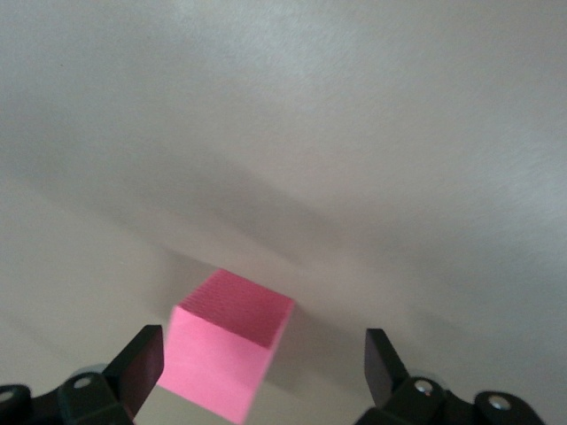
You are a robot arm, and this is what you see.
Query: Which direction and how far sideways to align the fingertips with the pink block, in centimeters? Round it.
Result: Left 2 centimeters
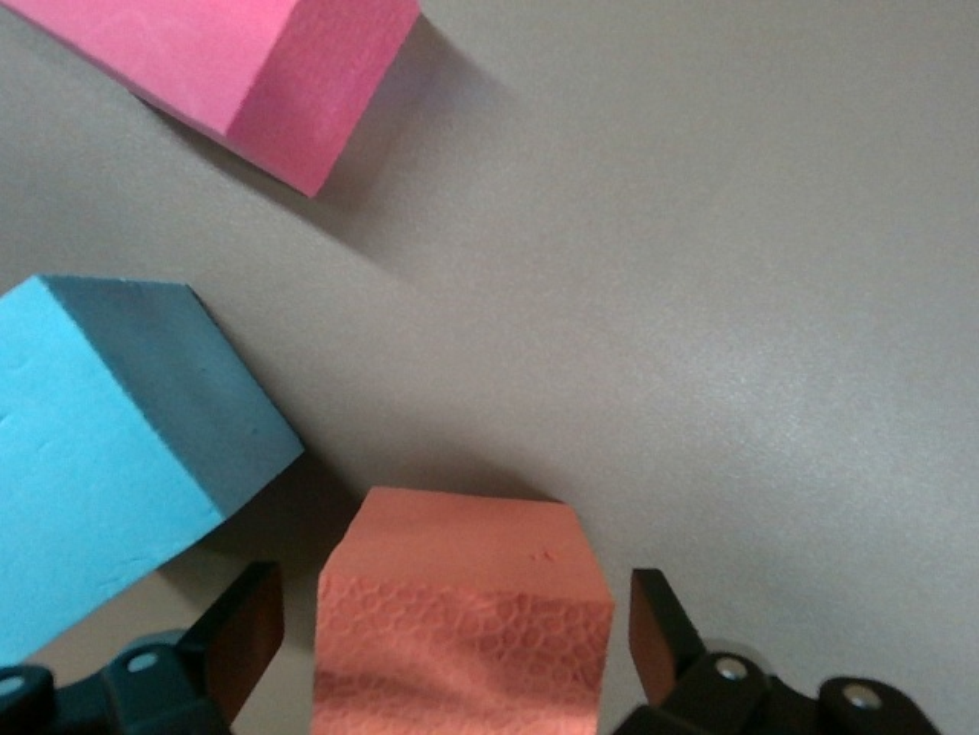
Query: Which direction and how far sideways to align the fingertips with the light blue block near (141, 432), in centimeters? Round it.
Result: Left 6 centimeters
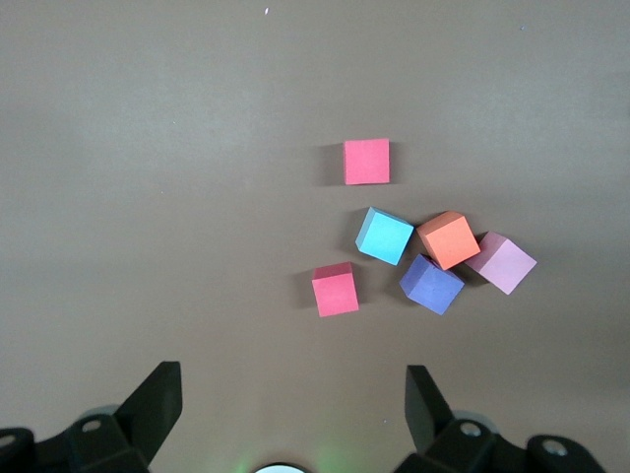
Query: Which direction and how far sideways to align the fingertips with the orange cube, in centimeters? Round it.
Result: Right 19 centimeters
